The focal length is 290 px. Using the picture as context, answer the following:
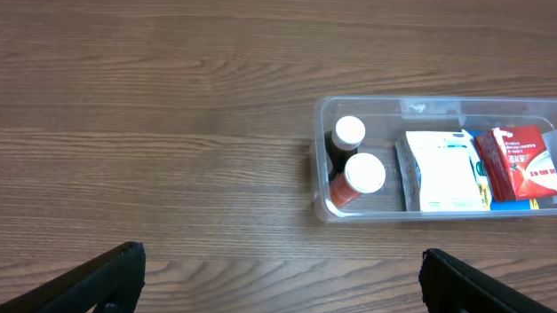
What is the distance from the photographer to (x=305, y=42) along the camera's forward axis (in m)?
0.457

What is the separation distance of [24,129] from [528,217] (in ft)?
2.219

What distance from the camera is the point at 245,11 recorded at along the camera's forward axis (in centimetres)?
47.0

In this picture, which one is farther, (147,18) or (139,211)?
(147,18)

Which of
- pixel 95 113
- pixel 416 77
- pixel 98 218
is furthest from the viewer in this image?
pixel 416 77

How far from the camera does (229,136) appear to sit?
0.391 meters

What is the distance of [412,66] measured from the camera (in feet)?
1.497

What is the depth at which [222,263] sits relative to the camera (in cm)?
33.4

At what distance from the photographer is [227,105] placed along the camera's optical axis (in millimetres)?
407

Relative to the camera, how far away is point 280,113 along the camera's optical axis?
40.9 cm

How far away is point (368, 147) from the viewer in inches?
15.78

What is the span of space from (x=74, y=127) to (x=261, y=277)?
1.018 ft

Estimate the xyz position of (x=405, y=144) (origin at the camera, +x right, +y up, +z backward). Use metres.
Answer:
(0.163, 0.015, -0.367)

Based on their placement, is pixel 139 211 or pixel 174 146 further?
pixel 174 146

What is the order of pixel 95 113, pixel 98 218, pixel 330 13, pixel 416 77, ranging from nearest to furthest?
pixel 98 218, pixel 95 113, pixel 416 77, pixel 330 13

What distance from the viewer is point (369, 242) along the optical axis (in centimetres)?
35.5

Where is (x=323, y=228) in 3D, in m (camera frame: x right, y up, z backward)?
(0.056, -0.089, -0.357)

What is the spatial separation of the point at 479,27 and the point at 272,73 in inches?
15.07

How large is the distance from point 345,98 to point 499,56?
0.366 m

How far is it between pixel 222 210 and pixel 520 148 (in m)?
0.366

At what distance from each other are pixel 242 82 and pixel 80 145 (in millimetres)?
229

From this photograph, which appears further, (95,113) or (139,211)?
(95,113)

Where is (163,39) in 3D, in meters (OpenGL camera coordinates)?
(-0.174, 0.179, -0.439)
